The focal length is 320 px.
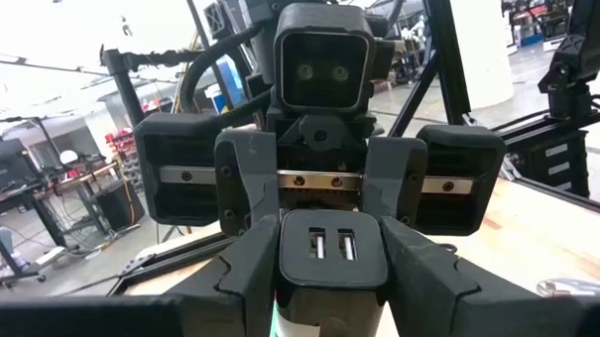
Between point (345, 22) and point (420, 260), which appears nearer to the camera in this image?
point (420, 260)

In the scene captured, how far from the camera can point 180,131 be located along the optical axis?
0.161m

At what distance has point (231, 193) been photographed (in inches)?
6.42

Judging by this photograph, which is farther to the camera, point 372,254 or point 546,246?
point 546,246

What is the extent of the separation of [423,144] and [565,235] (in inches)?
15.72

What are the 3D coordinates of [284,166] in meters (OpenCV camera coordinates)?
(-0.009, -0.001, 0.173)

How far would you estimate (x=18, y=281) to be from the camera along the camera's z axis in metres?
3.056

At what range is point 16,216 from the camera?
315.0 centimetres

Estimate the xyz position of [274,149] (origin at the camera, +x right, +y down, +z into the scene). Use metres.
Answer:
(-0.012, -0.009, 0.152)

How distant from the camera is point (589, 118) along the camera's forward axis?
64.3cm

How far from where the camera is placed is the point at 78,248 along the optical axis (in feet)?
10.764

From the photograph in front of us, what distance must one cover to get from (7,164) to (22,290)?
3.833 ft

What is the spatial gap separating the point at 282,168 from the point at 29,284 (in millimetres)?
3875

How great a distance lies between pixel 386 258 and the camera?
0.090 metres

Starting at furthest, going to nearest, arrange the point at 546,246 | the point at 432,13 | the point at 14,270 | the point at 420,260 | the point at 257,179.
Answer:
the point at 14,270 > the point at 432,13 > the point at 546,246 > the point at 257,179 > the point at 420,260

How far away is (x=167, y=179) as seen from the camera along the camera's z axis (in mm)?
167

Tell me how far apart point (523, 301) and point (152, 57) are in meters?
1.214

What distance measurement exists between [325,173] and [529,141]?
65.5cm

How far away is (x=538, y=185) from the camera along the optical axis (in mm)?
531

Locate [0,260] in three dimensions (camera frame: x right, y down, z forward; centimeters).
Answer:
(-295.9, 90.7, 312.0)

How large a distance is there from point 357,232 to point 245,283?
42 mm

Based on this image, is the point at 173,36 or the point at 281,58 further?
the point at 173,36

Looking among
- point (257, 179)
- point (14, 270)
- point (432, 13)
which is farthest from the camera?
point (14, 270)
